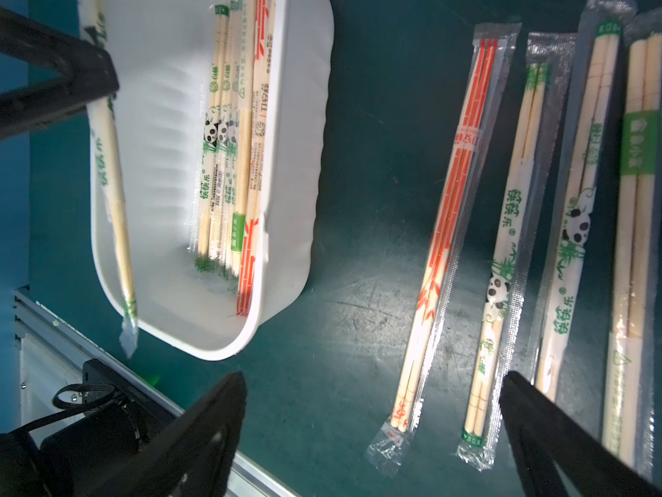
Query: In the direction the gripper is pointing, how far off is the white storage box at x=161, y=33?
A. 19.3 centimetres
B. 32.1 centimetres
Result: A. 19.3 centimetres
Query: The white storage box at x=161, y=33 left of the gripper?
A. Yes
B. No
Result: A. Yes
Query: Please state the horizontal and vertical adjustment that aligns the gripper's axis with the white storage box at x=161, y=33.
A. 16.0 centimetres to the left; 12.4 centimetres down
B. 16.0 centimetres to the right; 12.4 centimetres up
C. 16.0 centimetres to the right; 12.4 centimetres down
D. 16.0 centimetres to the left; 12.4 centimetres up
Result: D. 16.0 centimetres to the left; 12.4 centimetres up
